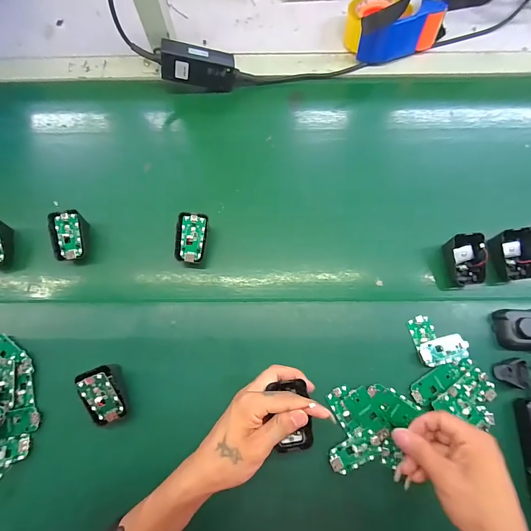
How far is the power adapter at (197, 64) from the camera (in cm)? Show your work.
Edge pixels: (160, 57), (234, 75)
Actual span ≈ 12.5 cm
Span in pixels = √((234 − 160)² + (75 − 57)²) = 76 px
Focal length ≈ 300 px
Depth = focal length × actual span ÷ span in pixels = 300 × 12.5 ÷ 76 = 49.3 cm
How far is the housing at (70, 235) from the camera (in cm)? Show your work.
Edge pixels: (69, 209), (69, 261)
Actual span ≈ 7.4 cm
Span in pixels = 261 − 209 = 52 px
Depth = focal length × actual span ÷ span in pixels = 300 × 7.4 ÷ 52 = 42.7 cm
